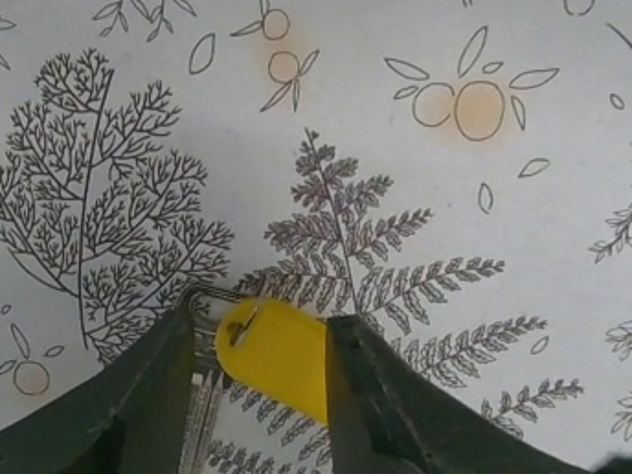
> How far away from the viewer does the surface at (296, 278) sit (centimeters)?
16.5
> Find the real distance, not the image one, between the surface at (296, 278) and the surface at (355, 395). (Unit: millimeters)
67
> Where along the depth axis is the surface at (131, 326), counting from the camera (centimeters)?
16.6
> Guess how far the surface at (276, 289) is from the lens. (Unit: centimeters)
16.6
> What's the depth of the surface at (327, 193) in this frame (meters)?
0.160
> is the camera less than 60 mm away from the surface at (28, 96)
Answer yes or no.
No
